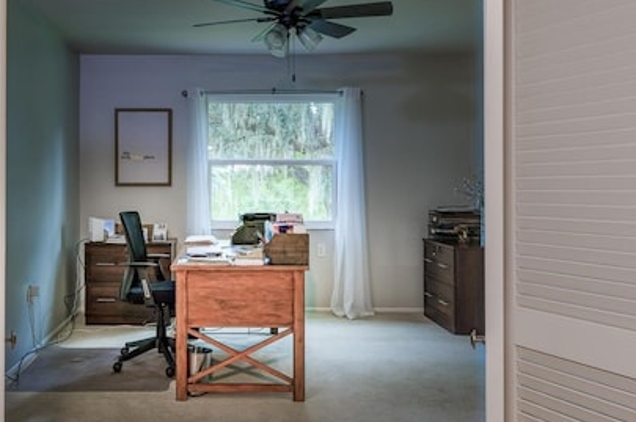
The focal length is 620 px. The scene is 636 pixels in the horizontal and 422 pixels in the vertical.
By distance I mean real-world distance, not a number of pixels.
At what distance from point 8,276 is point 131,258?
2.52ft

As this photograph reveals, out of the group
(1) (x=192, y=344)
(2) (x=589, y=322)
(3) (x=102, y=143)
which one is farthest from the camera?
(3) (x=102, y=143)

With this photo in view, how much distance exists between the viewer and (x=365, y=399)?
3.59 metres

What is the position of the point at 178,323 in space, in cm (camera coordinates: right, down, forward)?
(-78, 63, 344)

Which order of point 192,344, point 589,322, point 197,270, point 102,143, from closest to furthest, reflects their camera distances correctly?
point 589,322, point 197,270, point 192,344, point 102,143

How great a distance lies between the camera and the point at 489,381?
155cm

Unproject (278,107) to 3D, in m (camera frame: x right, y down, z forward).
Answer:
(-0.37, -0.98, 5.77)

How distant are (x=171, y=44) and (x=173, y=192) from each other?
137 cm

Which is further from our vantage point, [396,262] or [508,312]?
[396,262]

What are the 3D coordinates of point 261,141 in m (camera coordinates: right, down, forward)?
(-0.54, -0.65, 5.79)

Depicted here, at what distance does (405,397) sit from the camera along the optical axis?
365 cm

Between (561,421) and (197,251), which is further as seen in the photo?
(197,251)

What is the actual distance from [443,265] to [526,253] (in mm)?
3917

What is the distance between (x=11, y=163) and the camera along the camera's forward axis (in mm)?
3783

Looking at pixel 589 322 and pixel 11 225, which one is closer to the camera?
pixel 589 322

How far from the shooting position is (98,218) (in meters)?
5.40

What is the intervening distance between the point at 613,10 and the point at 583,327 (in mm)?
638

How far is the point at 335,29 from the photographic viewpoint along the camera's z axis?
11.4 feet

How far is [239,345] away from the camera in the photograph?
15.4 ft

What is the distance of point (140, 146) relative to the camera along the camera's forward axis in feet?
18.4

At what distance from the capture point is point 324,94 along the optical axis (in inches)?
225

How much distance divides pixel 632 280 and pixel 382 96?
470 cm

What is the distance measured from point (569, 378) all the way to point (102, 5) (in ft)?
11.9
